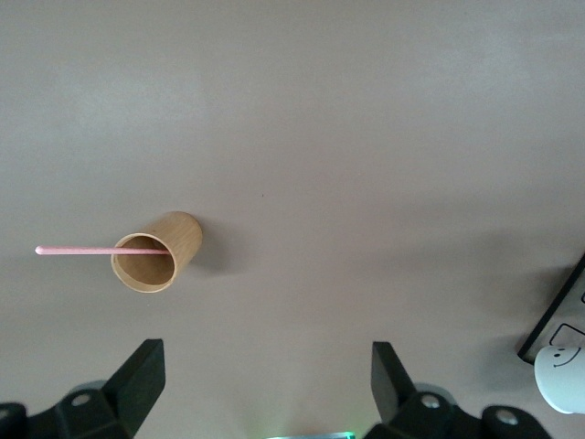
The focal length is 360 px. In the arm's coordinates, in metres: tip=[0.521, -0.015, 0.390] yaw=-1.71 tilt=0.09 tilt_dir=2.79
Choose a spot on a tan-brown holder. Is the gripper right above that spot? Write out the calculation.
Tan-brown holder: at (147, 273)
Going straight down, the gripper lands at: (290, 208)
Gap right in the image ~ -0.193 m
Gap up in the image ~ -0.073 m
Image right, in the arm's axes = (cos(yaw), sin(yaw)) = (cos(-1.71), sin(-1.71)) = (-0.139, -0.990)
Image up, in the arm's axes = (-sin(yaw), cos(yaw)) = (0.990, -0.139)
Move = gap right * image right + gap up * image up = -0.193 * (-0.139, -0.990) + (-0.073) * (0.990, -0.139) = (-0.045, 0.201) m
Target = tip + move = (0.521, -0.015) + (-0.045, 0.201) = (0.476, 0.186) m
Length of the move = sqrt((-0.045)**2 + 0.201**2) = 0.206 m
Lined up (within 0.02 m)? 0.206 >= 0.02, so no
